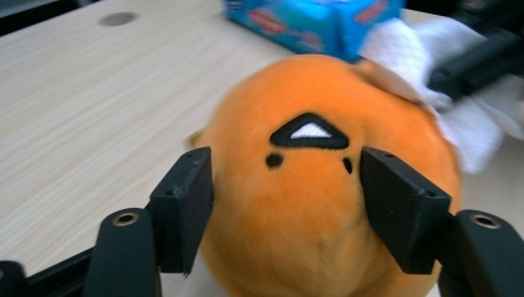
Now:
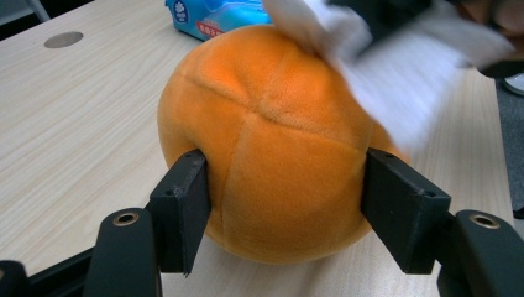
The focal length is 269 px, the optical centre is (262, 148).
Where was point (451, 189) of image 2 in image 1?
[508, 193]
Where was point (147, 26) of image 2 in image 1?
[196, 12]
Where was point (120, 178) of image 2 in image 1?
[177, 151]
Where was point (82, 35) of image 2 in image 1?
[137, 15]
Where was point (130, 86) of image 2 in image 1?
[182, 66]
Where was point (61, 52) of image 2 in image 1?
[115, 30]
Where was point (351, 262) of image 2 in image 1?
hidden
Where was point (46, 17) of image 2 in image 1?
[84, 2]
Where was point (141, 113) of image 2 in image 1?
[194, 92]
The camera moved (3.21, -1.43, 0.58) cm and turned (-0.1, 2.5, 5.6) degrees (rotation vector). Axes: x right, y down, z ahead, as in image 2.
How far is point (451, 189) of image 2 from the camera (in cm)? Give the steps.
Match in image 1: (508, 193)
Lens distortion: small
Corrected for the turn = (508, 193) rotated by (0.1, -2.5, -5.6) degrees = (490, 168)
Disparity in x = 490 - 451 = 39 px
Pixels from centre = 490 - 262 = 228 px
Depth = (focal length × move right - pixels from centre × move ahead) / disparity = (269 × 3.21 - 228 × 0.58) / 39 = (863.49 - 132.24) / 39 = 731.25 / 39 = 18.8 cm
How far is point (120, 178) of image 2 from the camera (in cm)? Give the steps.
Match in image 1: (177, 151)
Lens distortion: small
Corrected for the turn = (177, 151) rotated by (0.1, -2.5, -5.6) degrees = (165, 160)
Disparity in x = 165 - 120 = 45 px
Pixels from centre = 165 - 262 = -97 px
Depth = (focal length × move right - pixels from centre × move ahead) / disparity = (269 × 3.21 - (-97) × 0.58) / 45 = (863.49 - (-56.26)) / 45 = 919.75 / 45 = 20.4 cm
